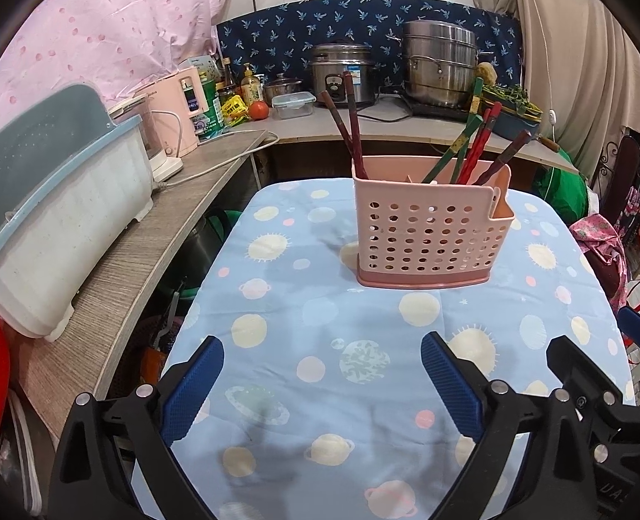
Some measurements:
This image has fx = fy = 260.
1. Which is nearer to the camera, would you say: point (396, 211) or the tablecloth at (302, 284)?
Point (396, 211).
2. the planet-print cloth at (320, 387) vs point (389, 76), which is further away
Point (389, 76).
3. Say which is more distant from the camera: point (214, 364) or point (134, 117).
Point (134, 117).
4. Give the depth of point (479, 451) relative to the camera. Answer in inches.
About 1.6 in.
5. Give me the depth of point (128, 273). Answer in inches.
About 11.3 in.
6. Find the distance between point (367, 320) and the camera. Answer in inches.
About 11.1 in.
